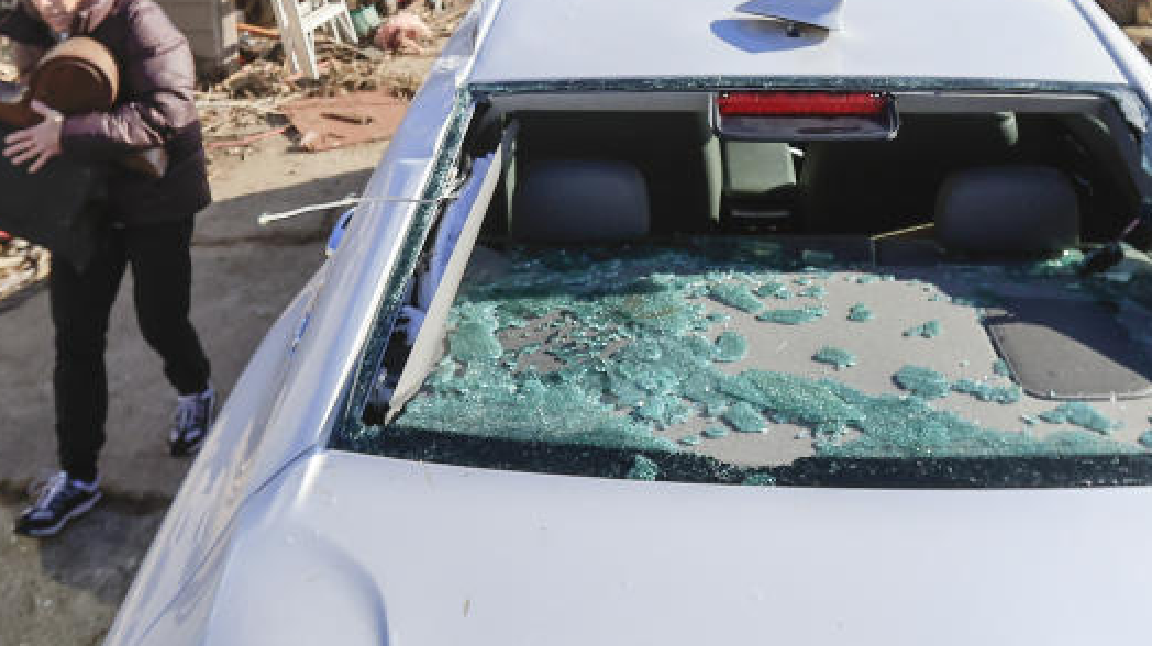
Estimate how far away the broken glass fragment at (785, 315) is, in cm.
211.7
